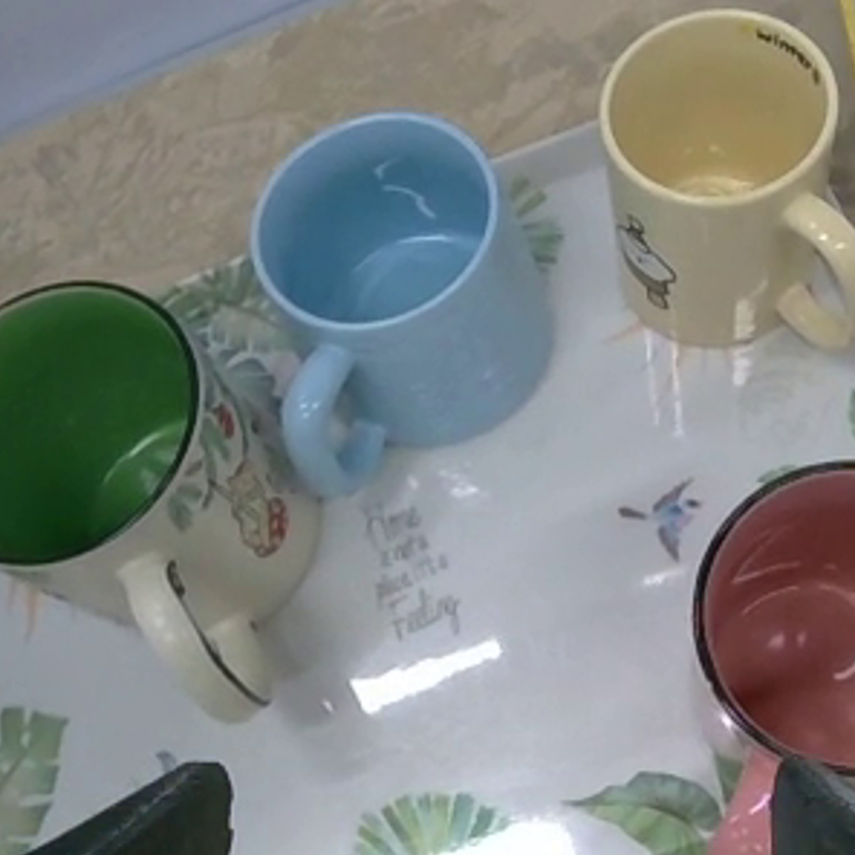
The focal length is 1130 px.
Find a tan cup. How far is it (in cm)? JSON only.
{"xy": [723, 102], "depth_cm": 41.7}
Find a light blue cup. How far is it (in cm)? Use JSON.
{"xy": [388, 241], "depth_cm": 46.6}
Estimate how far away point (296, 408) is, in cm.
38.9
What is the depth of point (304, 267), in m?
0.431
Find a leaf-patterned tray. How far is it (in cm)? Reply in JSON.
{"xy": [483, 761], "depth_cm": 42.4}
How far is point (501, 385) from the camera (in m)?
0.441
